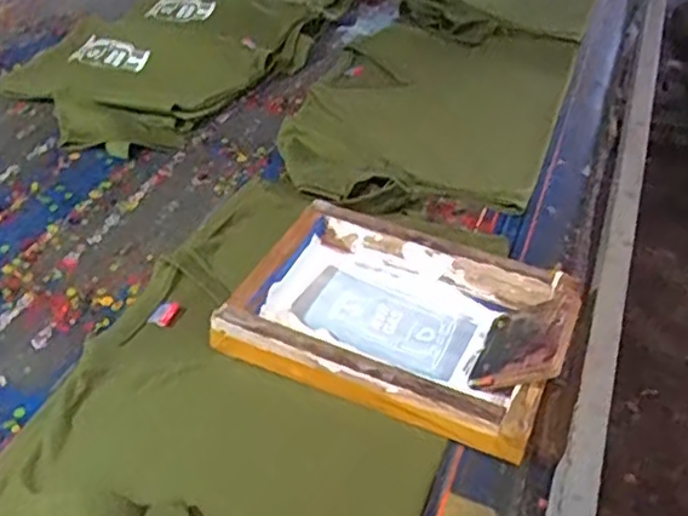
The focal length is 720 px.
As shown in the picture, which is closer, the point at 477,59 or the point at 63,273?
the point at 63,273

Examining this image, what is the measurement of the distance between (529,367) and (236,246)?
0.362 m

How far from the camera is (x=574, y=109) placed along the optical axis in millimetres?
1088

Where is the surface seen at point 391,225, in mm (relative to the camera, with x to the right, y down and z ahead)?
(53, -36, 798)

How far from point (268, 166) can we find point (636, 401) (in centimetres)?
129.5

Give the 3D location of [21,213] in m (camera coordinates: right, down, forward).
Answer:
(-0.387, -0.053, 0.865)

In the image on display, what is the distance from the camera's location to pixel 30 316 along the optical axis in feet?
2.432

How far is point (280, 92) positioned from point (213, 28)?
20.3 cm

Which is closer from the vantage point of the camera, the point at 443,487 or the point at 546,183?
the point at 443,487

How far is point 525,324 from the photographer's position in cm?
69.5

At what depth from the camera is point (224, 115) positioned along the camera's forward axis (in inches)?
41.42

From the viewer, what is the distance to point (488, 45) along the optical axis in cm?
133.2

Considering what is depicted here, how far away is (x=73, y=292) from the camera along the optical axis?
76.9 centimetres

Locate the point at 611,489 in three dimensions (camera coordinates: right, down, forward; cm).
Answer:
(60.7, 52.7, 163.8)

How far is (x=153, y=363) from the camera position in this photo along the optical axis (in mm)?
694

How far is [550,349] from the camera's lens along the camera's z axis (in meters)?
0.631

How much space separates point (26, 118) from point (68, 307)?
1.290ft

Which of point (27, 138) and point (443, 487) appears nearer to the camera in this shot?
point (443, 487)

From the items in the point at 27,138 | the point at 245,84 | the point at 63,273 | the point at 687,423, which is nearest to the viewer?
the point at 63,273

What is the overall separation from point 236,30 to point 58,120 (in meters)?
0.349

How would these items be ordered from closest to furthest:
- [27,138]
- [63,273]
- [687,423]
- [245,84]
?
1. [63,273]
2. [27,138]
3. [245,84]
4. [687,423]

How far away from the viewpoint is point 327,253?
2.701ft

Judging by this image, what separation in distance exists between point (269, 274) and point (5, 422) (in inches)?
11.34
